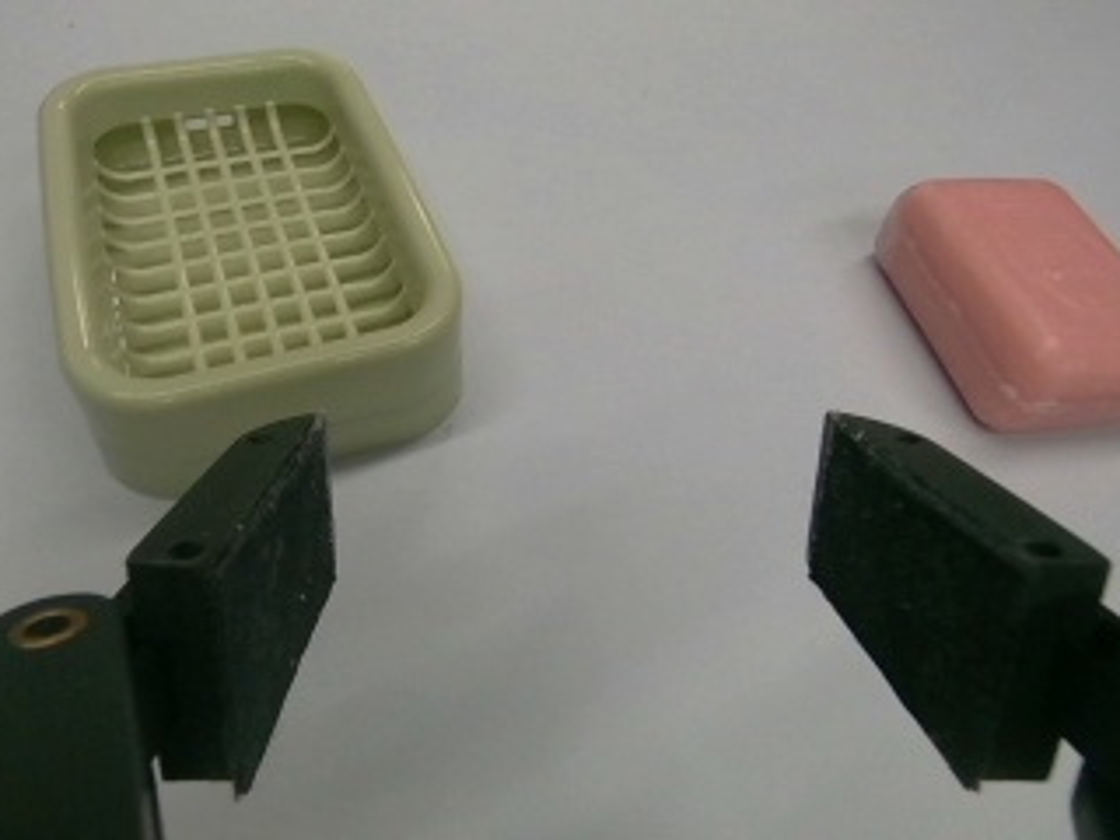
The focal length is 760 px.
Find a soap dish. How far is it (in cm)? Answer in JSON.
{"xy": [260, 292], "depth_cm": 18.6}
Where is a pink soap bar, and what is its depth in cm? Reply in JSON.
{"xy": [1069, 351], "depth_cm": 18.5}
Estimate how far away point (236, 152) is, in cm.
22.6
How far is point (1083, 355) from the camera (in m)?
0.18
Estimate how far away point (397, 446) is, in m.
0.18
